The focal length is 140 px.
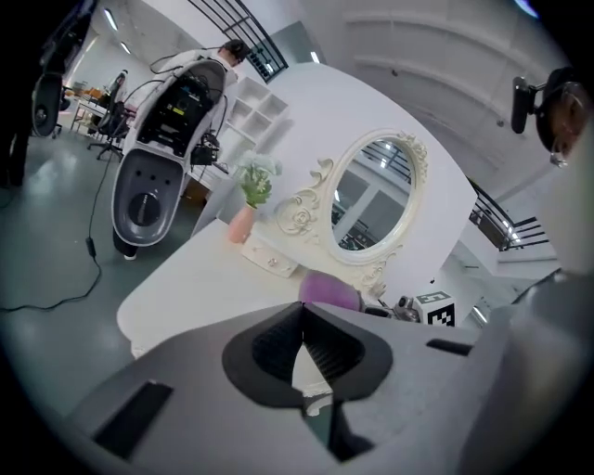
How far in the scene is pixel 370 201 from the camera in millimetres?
3040

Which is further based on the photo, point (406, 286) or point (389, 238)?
point (406, 286)

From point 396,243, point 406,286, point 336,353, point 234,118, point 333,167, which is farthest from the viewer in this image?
point 234,118

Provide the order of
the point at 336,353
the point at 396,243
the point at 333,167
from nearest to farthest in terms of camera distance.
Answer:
the point at 336,353, the point at 333,167, the point at 396,243

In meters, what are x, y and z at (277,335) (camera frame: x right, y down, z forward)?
(-0.013, 0.061, 0.073)

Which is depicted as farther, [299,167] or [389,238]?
[299,167]

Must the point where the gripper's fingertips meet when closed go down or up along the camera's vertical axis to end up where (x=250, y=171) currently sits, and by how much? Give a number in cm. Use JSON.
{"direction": "up", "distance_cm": 22.0}

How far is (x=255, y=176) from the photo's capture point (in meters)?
0.339

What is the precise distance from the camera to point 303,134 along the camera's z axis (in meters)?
1.485

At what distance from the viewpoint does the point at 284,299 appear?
1.176 ft

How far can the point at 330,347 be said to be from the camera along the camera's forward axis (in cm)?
7.2

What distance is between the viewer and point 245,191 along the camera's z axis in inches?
14.41

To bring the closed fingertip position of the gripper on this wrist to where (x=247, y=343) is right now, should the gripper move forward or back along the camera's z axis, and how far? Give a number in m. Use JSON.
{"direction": "back", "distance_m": 0.056}

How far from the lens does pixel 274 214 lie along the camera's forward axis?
483 mm

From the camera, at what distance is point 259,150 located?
163.4 centimetres

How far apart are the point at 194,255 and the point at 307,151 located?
5.290 feet

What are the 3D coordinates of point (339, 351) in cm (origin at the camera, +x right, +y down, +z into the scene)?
(2.3, 6.8, 6.6)

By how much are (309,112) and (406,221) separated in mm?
1761

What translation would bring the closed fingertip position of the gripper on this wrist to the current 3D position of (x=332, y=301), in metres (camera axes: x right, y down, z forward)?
(0.046, 0.057, 0.104)

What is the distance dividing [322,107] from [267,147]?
2.938 ft

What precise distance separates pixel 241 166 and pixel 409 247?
36.21 inches

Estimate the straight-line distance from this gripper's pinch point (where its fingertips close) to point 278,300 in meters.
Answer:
0.265

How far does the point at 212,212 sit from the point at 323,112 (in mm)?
1861

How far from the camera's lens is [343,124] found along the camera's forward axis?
52.26 inches

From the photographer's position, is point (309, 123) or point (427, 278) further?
point (309, 123)

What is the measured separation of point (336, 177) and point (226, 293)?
1.571 feet

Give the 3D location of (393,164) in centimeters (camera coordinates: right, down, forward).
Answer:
(235.5, -175.9, 289.4)
